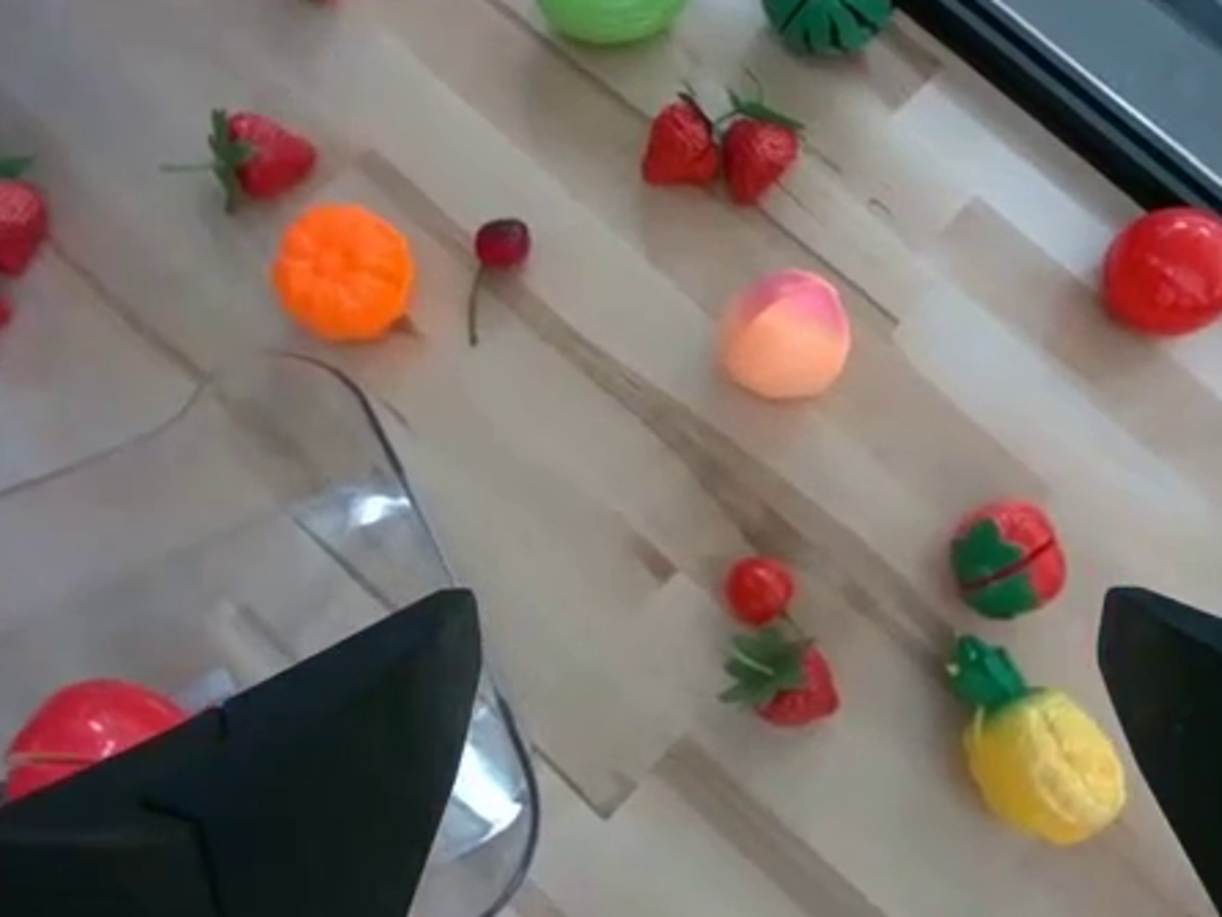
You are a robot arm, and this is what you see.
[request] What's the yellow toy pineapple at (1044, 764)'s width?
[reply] 4 centimetres
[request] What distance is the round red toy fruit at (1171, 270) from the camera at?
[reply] 37 centimetres
